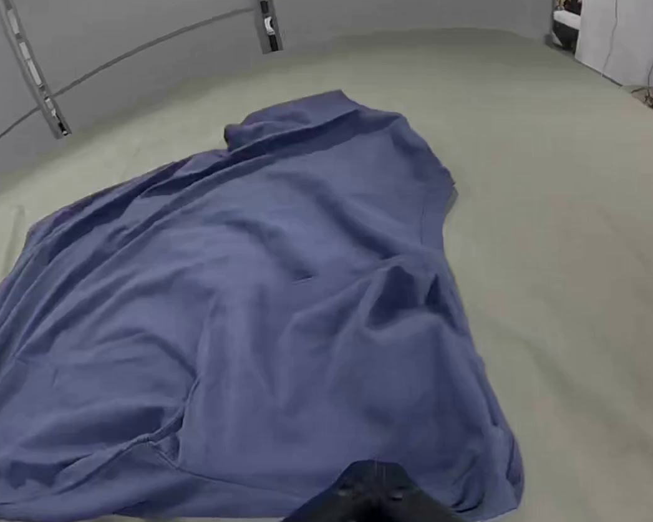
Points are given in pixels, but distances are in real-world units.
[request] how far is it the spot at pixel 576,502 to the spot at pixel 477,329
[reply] 13.0 cm
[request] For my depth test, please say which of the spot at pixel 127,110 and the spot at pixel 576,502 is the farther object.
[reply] the spot at pixel 127,110
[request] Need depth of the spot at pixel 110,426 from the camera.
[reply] 21.4 cm
